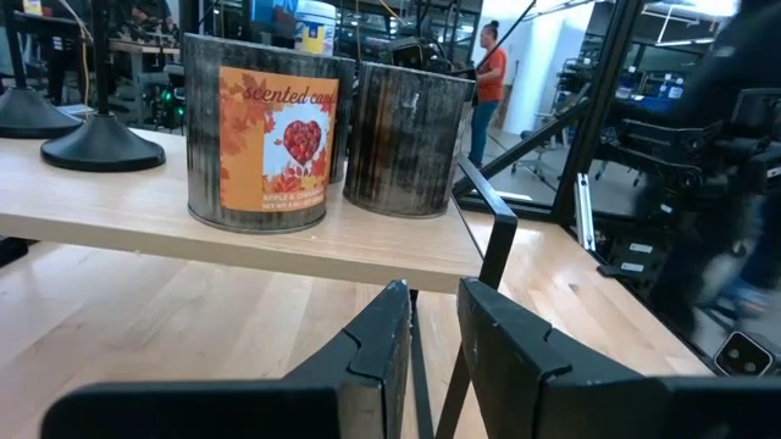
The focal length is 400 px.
Q1. does the tool need to go right to center on the matte-black disc-based candle stick holder at (101, 148)
Reply YES or NO.
A1. NO.

Q2. Along the gripper's axis, how far is the matte-black disc-based candle stick holder at (101, 148) ahead of the jaws in m?
A2. About 0.151 metres.

Q3. wrist view, how much up or down to line the jaws with the matte-black disc-based candle stick holder at (101, 148) in m?
A3. Up by 0.016 metres.

